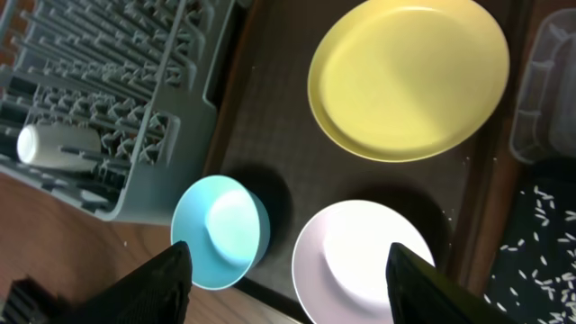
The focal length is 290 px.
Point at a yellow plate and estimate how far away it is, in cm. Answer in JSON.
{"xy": [409, 76], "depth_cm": 30.3}
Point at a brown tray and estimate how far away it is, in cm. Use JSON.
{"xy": [273, 149], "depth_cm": 35.6}
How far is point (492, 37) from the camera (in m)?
0.263
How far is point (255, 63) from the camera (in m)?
0.393
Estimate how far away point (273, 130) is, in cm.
36.1
